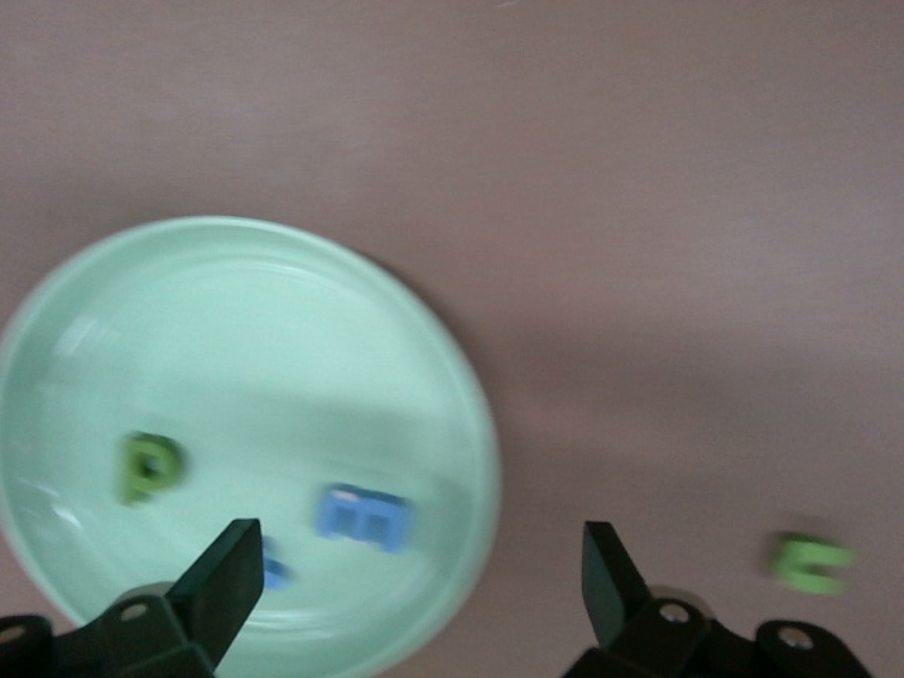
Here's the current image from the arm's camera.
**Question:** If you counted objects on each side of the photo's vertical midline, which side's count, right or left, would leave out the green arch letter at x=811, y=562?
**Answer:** left

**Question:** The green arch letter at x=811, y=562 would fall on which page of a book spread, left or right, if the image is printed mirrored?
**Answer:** left

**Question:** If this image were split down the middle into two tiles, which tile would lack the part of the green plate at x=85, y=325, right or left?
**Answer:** right

